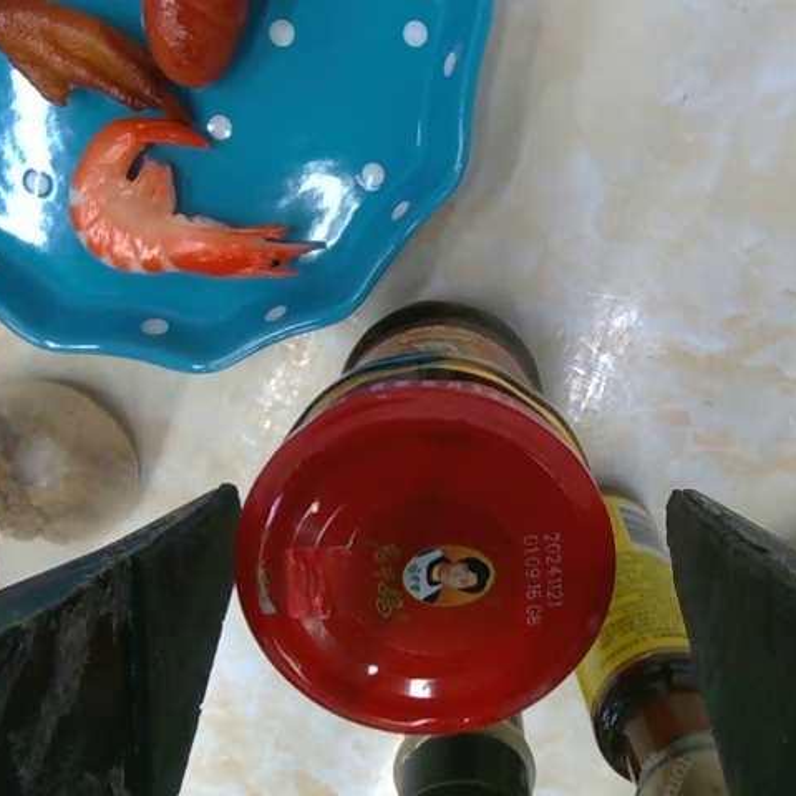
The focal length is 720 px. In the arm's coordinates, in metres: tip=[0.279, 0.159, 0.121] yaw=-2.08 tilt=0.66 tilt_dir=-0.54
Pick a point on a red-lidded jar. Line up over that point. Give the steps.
Red-lidded jar: pixel (425, 534)
Going straight down, the gripper lands at: (452, 501)
Gap right in the picture ≈ -0.005 m
Gap up in the picture ≈ 0.004 m
Picture right, in the arm's axes = (cos(yaw), sin(yaw)) = (cos(-2.08), sin(-2.08)) = (-0.487, -0.873)
Picture up, in the arm's axes = (-sin(yaw), cos(yaw)) = (0.873, -0.487)
Move = gap right × picture right + gap up × picture up = -0.005 × (-0.487, -0.873) + 0.004 × (0.873, -0.487) = (0.006, 0.002) m
Goal = tip + move = (0.279, 0.159) + (0.006, 0.002) = (0.285, 0.161) m
Distance to move = √(0.006² + 0.002²) = 0.006 m
Lined up already (within 0.02 m)? 0.006 < 0.02, so yes
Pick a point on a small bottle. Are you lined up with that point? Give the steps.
Small bottle: pixel (473, 763)
Going straight down, the gripper lands at: (452, 501)
Gap right in the picture ≈ 0.006 m
Gap up in the picture ≈ -0.078 m
Picture right, in the arm's axes = (cos(yaw), sin(yaw)) = (cos(-2.08), sin(-2.08)) = (-0.487, -0.873)
Picture up, in the arm's axes = (-sin(yaw), cos(yaw)) = (0.873, -0.487)
Move = gap right × picture right + gap up × picture up = 0.006 × (-0.487, -0.873) + (-0.078) × (0.873, -0.487) = (-0.071, 0.033) m
Goal = tip + move = (0.279, 0.159) + (-0.071, 0.033) = (0.208, 0.192) m
Distance to move = √((-0.071)² + 0.033²) = 0.078 m
Lined up (within 0.02 m)? 0.078 ≥ 0.02, so no
